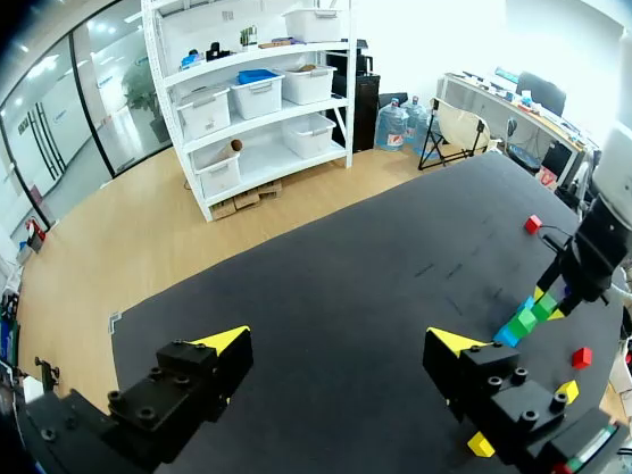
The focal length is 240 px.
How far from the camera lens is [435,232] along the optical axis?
1.305 feet

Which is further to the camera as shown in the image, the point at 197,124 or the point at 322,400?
the point at 197,124

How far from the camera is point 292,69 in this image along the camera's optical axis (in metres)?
1.330

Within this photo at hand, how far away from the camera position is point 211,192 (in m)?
1.425

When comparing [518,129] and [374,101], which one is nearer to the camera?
[374,101]

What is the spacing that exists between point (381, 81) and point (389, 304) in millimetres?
2180

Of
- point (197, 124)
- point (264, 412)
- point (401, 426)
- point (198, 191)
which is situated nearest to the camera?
point (401, 426)

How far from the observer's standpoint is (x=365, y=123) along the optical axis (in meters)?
1.753

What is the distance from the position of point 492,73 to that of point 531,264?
290.6cm

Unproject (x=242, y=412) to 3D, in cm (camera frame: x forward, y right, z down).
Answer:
(22.9, -9.7, 21.5)

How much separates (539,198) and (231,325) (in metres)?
0.821

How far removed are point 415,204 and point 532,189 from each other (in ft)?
1.504

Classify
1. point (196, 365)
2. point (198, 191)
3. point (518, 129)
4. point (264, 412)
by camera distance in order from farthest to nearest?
point (518, 129), point (198, 191), point (264, 412), point (196, 365)

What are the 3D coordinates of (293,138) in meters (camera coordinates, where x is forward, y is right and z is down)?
(1.566, -0.163, -0.687)

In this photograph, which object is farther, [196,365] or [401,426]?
[401,426]

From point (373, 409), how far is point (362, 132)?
6.335ft

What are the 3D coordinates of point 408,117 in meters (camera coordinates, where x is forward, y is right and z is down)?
(1.775, 0.778, -1.043)

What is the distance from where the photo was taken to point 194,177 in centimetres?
126.4

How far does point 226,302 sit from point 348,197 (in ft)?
4.405

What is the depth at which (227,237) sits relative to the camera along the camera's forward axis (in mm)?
1398

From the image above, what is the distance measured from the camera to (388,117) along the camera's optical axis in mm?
1745

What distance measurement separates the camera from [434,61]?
1.775 meters

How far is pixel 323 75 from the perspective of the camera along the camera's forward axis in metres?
1.210
